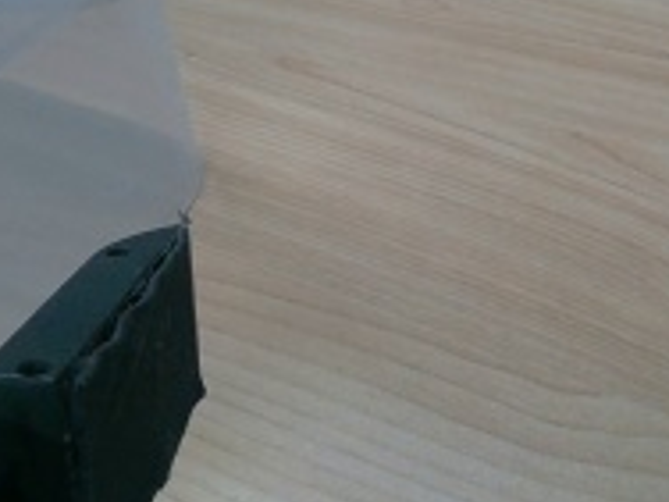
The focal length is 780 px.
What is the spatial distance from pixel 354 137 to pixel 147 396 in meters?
0.195

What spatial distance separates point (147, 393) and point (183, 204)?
0.172m

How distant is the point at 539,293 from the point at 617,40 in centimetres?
12.9

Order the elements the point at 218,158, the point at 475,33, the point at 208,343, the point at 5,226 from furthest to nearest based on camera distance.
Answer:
the point at 475,33 > the point at 218,158 > the point at 208,343 > the point at 5,226

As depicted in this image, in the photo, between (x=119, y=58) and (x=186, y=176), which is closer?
(x=119, y=58)

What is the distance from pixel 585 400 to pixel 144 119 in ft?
0.470

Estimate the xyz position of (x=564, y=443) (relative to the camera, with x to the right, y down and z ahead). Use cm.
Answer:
(5.8, 4.8, 19.2)

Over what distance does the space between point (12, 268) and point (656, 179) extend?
0.632 ft

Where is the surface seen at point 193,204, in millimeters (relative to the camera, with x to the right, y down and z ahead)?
(-45, -15, 256)

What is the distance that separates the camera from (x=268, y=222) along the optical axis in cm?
24.8

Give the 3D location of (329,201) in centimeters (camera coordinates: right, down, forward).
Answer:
(-0.1, -1.6, 25.2)

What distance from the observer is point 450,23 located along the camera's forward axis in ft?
1.014

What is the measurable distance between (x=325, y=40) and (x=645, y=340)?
0.171m

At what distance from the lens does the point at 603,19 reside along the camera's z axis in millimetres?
302

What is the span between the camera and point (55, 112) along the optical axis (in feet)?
0.616

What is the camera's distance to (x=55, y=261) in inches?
8.26

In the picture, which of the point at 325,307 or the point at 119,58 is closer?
the point at 119,58

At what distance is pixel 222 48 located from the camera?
30.9 centimetres

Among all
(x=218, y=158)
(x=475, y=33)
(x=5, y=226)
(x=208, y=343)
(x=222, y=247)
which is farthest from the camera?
(x=475, y=33)

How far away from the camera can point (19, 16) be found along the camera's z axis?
0.165 metres

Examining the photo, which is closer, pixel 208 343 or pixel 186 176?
pixel 208 343

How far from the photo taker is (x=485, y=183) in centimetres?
25.0

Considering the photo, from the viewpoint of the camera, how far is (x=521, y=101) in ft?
0.903
